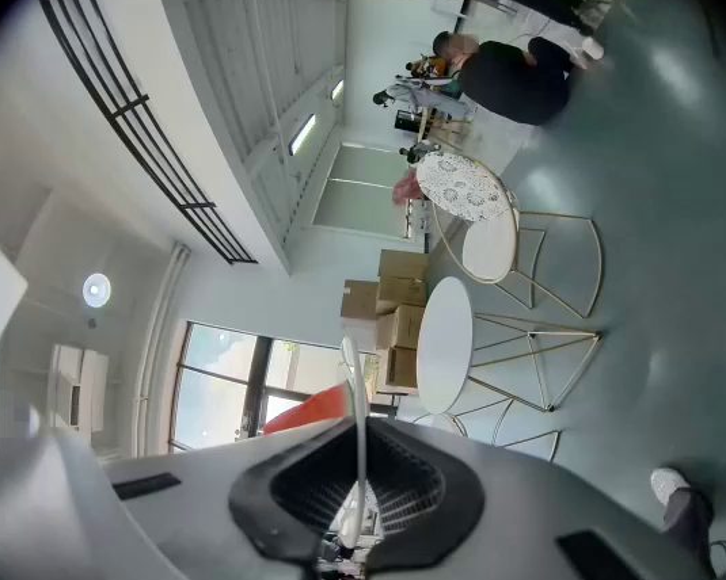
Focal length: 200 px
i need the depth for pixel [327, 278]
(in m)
3.653
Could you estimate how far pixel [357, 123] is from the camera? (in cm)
542.3
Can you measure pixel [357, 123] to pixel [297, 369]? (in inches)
267.7
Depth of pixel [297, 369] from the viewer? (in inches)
129.8
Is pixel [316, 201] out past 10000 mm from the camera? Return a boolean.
False
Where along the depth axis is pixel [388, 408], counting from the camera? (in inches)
120.4
